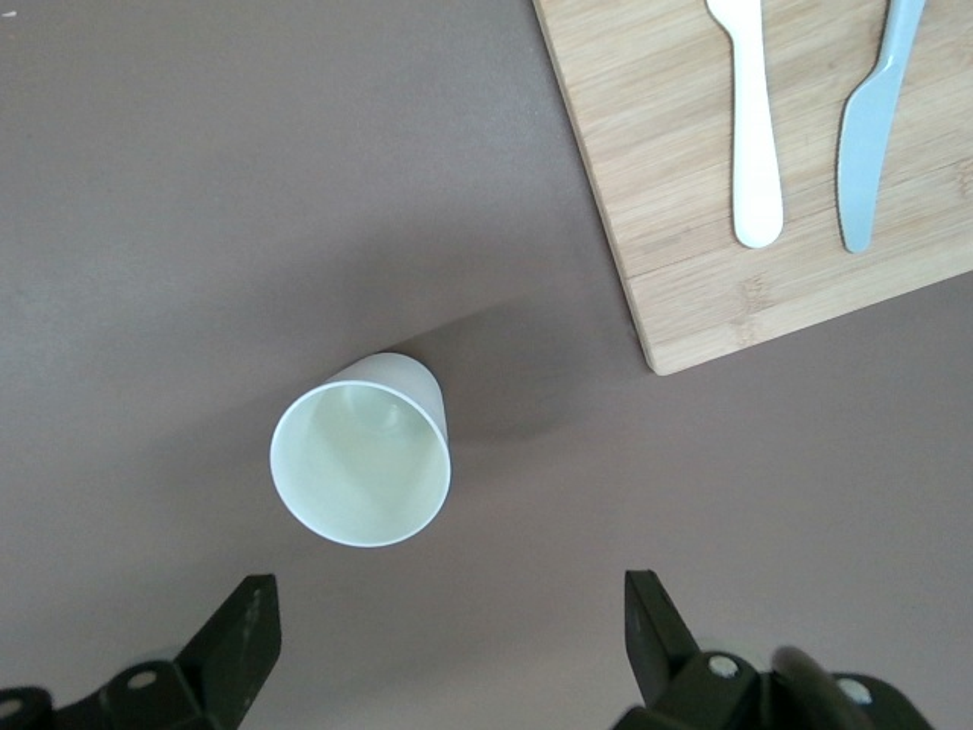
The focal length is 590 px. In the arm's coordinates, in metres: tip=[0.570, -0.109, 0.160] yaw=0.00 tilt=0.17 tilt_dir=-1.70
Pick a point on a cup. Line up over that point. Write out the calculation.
Cup: at (359, 447)
Spot straight below the gripper: (473, 392)
Gap right in the image ≈ -0.060 m
Gap up in the image ≈ -0.025 m
Image right, in the arm's axes = (cos(yaw), sin(yaw)) = (cos(0.00), sin(0.00)) = (1.000, 0.000)
Image up, in the arm's axes = (-sin(yaw), cos(yaw)) = (0.000, 1.000)
Move = gap right * image right + gap up * image up = -0.060 * (1.000, 0.000) + (-0.025) * (0.000, 1.000) = (-0.060, -0.025) m
New position = tip + move = (0.570, -0.109) + (-0.060, -0.025) = (0.510, -0.134) m
Length of the move = sqrt((-0.060)^2 + (-0.025)^2) = 0.065 m
Lined up to begin with (within 0.02 m)? 0.065 >= 0.02, so no
